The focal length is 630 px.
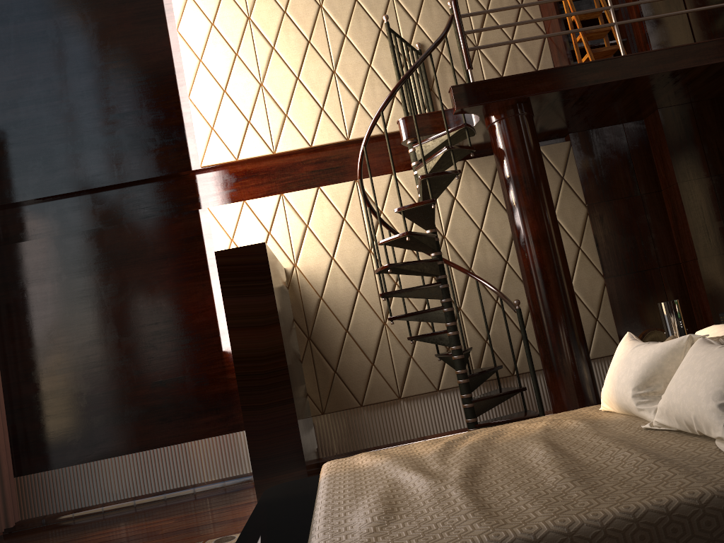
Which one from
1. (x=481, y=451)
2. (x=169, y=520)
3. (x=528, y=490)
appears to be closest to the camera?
(x=528, y=490)

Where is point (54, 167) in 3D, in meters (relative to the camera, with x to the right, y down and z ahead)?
(-2.46, -0.83, 5.02)

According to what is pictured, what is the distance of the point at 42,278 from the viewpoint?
4.90m

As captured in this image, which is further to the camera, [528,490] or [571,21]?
[571,21]

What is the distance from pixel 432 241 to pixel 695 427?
269 centimetres

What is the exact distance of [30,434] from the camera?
4757 mm

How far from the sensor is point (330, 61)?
517 cm

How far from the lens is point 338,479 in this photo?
90.5 inches

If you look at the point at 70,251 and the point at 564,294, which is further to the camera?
the point at 70,251

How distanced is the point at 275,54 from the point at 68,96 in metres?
1.71

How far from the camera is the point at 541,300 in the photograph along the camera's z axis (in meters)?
4.06

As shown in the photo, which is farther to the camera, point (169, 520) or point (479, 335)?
point (479, 335)

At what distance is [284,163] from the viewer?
16.9ft

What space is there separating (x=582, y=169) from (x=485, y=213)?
0.88 meters

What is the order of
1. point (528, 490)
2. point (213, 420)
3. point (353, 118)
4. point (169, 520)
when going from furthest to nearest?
point (353, 118) > point (213, 420) > point (169, 520) > point (528, 490)

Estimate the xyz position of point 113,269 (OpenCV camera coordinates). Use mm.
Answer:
(-1955, -19, 4932)

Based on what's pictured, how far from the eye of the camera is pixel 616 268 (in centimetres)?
501

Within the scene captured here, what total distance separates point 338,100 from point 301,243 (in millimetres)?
1224

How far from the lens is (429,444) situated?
260cm

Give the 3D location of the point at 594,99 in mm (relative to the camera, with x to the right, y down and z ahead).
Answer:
(1628, -1207, 4395)

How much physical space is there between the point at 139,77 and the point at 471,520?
4.73 metres

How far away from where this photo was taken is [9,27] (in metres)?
5.15

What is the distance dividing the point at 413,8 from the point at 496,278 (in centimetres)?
235
